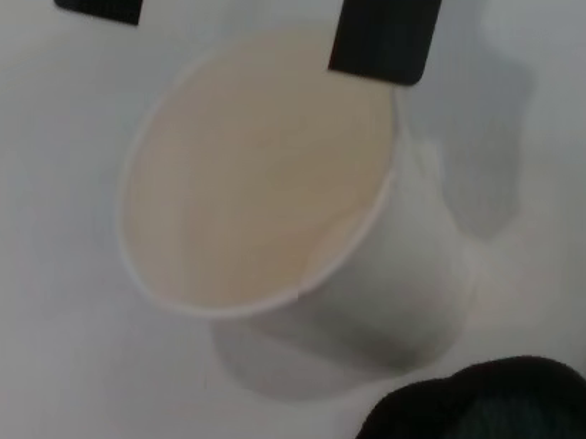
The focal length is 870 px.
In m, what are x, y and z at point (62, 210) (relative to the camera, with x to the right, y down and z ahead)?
(-0.088, -0.003, 0.327)

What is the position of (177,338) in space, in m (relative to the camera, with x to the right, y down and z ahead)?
(-0.037, 0.038, 0.276)

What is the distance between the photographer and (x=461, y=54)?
0.891 ft

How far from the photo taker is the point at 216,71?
199 mm

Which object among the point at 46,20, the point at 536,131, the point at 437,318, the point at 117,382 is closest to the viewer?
the point at 437,318

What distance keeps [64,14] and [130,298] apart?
0.507 ft

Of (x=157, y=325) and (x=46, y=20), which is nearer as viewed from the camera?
(x=157, y=325)

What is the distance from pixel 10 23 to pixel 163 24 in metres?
0.096

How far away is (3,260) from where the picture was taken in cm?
33.1

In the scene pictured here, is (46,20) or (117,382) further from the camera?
(46,20)

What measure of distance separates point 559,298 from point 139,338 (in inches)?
5.21

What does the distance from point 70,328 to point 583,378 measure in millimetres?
170

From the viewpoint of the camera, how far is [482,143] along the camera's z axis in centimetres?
25.5

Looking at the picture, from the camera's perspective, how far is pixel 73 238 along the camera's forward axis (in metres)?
0.318

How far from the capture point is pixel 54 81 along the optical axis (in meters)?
0.363

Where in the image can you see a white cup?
[267, 184]

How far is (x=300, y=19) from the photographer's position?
311mm

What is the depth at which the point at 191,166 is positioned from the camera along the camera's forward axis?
7.99 inches
